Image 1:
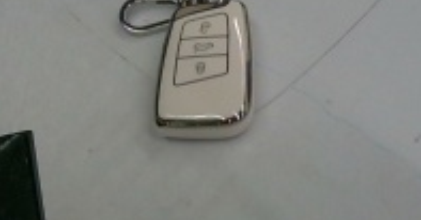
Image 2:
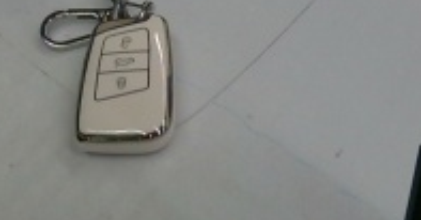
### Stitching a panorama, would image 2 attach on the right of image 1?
yes

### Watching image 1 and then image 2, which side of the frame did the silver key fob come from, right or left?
right

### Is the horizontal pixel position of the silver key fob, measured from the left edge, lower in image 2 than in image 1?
yes

